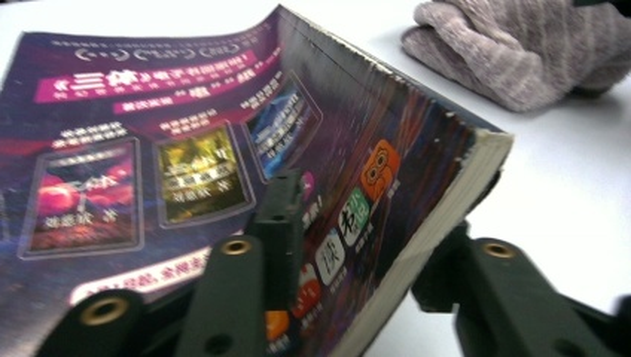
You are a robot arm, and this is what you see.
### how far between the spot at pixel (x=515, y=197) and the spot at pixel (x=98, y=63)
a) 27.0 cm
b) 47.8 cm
a

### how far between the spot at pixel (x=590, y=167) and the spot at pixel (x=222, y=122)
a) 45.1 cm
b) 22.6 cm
b

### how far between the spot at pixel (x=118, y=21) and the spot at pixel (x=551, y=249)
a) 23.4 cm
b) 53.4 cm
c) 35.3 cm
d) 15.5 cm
c

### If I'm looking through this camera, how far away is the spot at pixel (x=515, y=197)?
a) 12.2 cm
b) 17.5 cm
b

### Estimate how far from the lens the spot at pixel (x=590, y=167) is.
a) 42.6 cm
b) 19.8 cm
b

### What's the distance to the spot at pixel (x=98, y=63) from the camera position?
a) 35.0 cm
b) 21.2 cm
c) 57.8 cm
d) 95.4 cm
b

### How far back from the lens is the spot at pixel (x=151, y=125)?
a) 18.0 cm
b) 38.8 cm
a

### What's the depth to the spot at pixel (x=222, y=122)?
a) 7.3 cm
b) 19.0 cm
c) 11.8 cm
b

